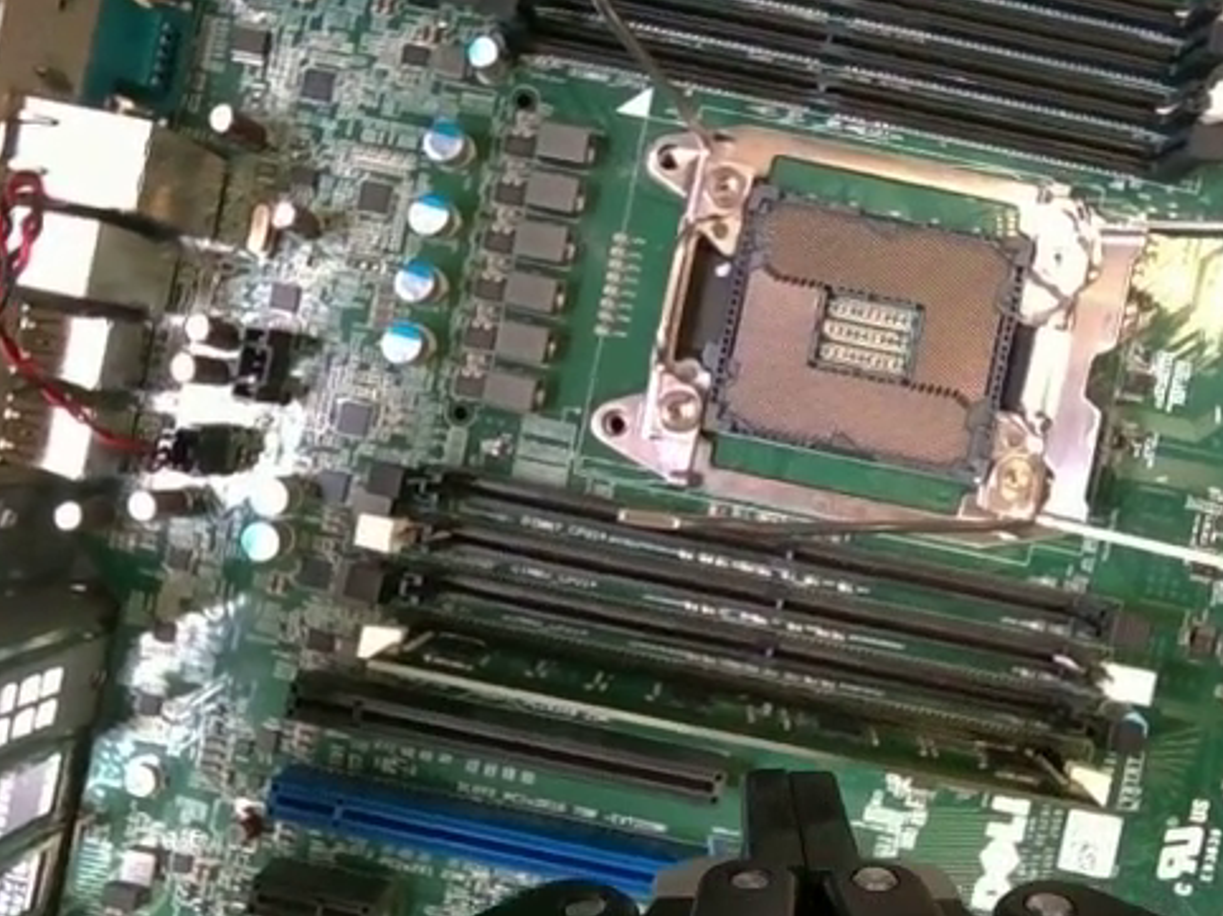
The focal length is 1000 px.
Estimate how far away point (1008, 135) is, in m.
0.204
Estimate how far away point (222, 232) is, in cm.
20.9
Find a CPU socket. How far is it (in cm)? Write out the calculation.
Location: (884, 331)
Edge pixels: (729, 305), (1007, 361)
Size in the image = sqrt((1007 - 729)^2 + (361 - 305)^2) = 284 px
Real size ≈ 5.9 cm
Distance from the camera = focal length * real size / size in the image = 1000 * 5.9 / 284 = 20.8 cm
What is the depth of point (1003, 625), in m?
0.206
